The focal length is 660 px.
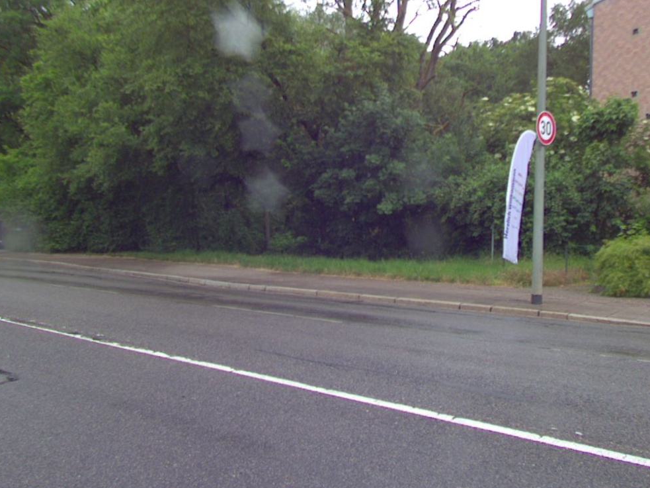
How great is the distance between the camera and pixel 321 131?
21194 millimetres

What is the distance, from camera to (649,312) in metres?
11.2

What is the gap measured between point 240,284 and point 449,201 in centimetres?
677

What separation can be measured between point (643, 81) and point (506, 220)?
10237 millimetres

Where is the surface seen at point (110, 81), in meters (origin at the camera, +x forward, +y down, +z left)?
(26.37, -6.36, 8.65)

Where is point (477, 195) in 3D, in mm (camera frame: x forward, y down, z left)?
(18058, -1312, -4182)

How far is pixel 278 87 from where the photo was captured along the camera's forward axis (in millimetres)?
23274

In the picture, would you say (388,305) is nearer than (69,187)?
Yes

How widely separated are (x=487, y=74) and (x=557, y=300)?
163 feet

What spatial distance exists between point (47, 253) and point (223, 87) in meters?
18.0

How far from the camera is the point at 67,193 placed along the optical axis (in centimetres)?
2862

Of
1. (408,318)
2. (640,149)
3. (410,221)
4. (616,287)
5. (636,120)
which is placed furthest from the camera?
(410,221)

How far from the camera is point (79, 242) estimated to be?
1247 inches

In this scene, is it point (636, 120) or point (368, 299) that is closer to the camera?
point (368, 299)

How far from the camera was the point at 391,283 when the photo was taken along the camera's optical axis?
16.1 metres

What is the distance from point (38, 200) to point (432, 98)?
875 inches

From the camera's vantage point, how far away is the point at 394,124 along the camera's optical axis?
19193 millimetres

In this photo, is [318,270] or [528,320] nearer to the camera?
[528,320]

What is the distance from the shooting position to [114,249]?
30344 mm

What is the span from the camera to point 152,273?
2178 centimetres

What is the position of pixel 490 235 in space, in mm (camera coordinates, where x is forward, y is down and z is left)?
(18383, -244, -4607)

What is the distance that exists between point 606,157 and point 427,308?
25.3ft

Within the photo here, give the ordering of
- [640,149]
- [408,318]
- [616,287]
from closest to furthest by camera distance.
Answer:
1. [408,318]
2. [616,287]
3. [640,149]
